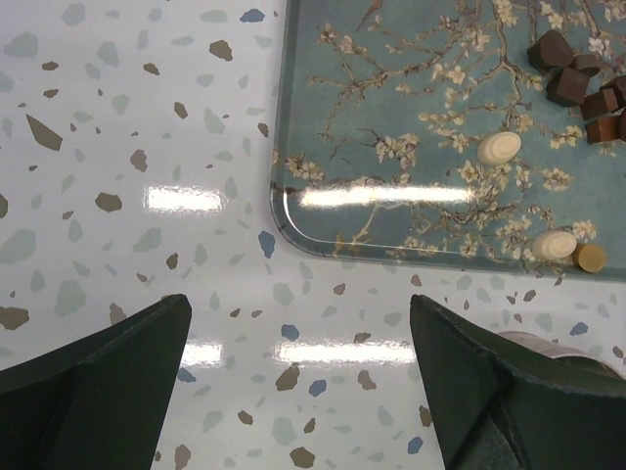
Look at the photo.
* **measured depth of the point at column 136, row 41 (m):** 0.29
* **the point at column 270, row 53 depth value (m):** 0.31
* **camera-to-point at column 523, row 436 distance (m):** 0.07
* **less depth (the point at column 217, row 335 vs the point at column 115, row 347):** point at column 115, row 347
* **depth to the point at column 381, row 270 (m):** 0.32
